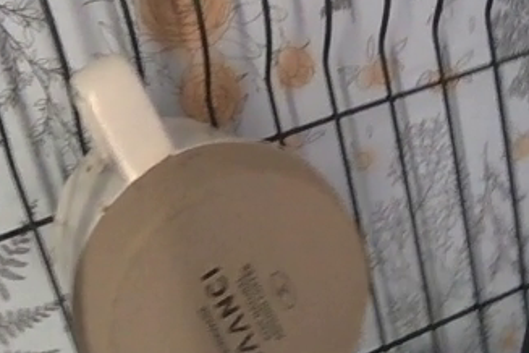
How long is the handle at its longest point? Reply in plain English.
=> around 35 mm
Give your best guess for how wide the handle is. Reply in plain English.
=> About 19 mm across.
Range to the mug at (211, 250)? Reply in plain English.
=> That's 195 mm.
